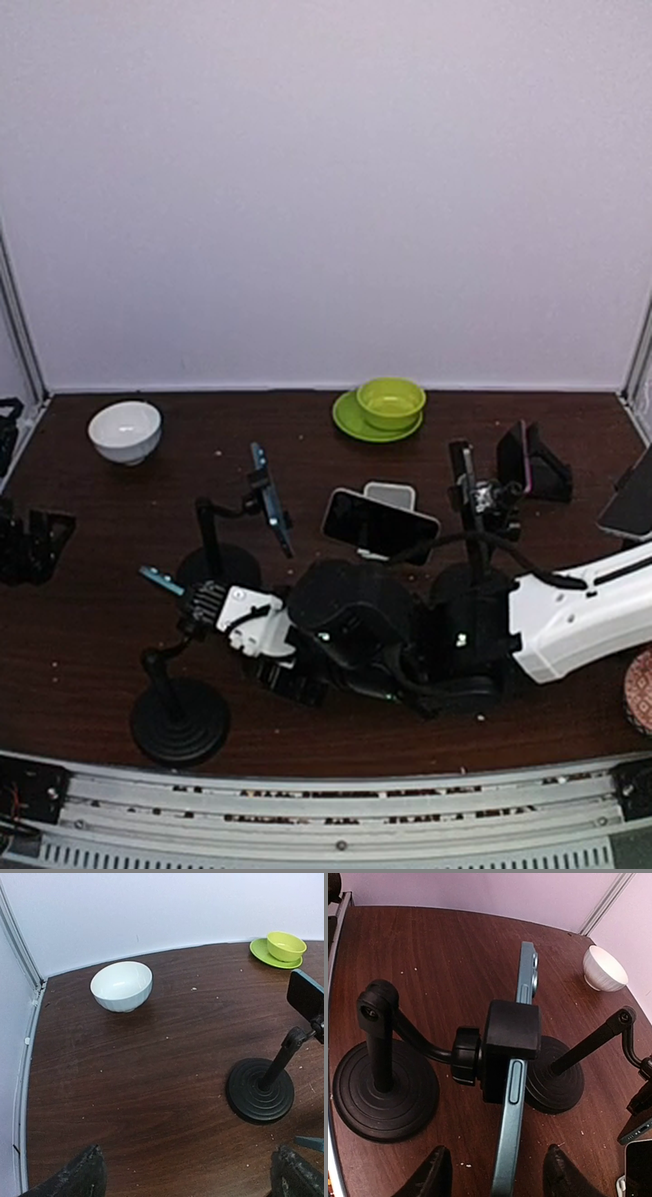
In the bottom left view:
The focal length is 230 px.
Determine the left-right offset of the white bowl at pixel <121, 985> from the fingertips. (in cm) 14.0 centimeters left
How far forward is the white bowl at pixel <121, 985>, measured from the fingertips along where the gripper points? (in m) 0.390 meters
